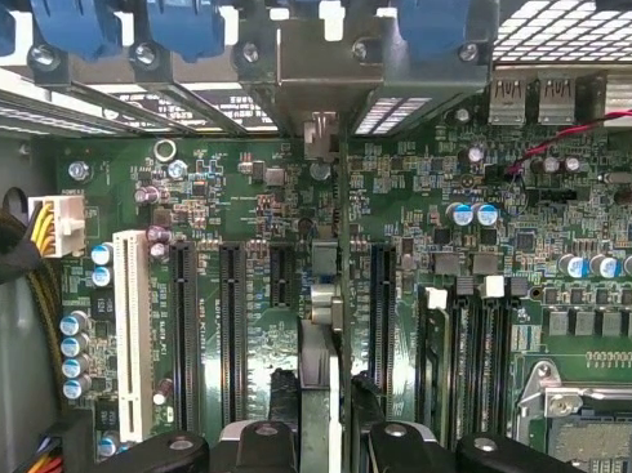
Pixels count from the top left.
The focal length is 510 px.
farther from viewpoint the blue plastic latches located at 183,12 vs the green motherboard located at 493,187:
The green motherboard
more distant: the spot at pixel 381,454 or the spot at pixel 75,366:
The spot at pixel 75,366
